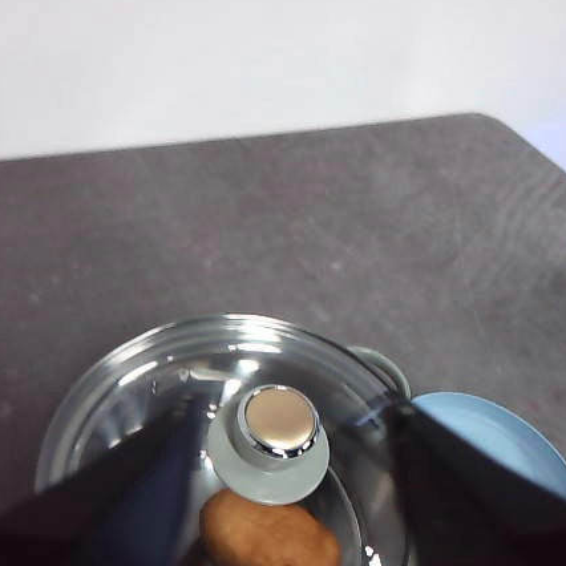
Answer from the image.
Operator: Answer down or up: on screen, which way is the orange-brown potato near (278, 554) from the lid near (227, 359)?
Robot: down
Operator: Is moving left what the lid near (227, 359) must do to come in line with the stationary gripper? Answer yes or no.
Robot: no
